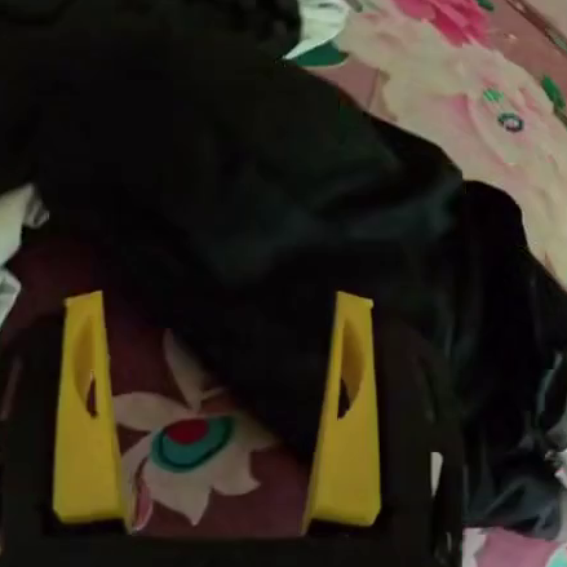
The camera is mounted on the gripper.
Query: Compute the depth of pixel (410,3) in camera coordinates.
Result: approximately 570mm
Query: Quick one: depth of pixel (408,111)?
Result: approximately 412mm
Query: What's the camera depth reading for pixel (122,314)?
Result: approximately 213mm
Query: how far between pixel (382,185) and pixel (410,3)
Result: approximately 606mm
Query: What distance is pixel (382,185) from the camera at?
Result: approximately 238mm
